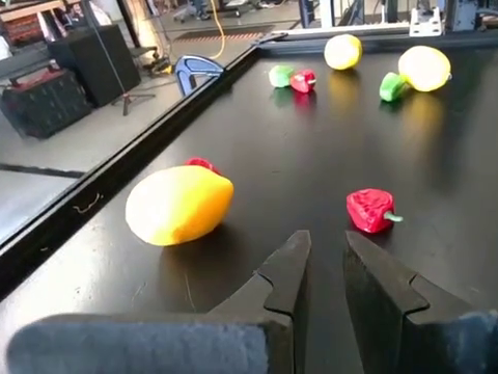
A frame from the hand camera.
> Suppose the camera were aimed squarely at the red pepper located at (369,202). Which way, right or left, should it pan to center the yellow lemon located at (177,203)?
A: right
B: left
B: left
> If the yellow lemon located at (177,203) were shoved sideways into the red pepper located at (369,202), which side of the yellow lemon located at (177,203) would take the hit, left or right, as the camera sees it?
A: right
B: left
A: right
